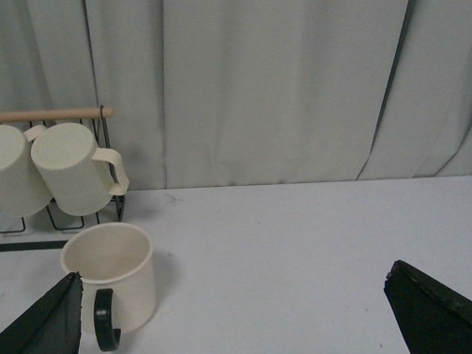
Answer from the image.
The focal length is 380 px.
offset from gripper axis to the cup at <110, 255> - left 10.2 cm / down 21.8 cm
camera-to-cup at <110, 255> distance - 44.1 cm
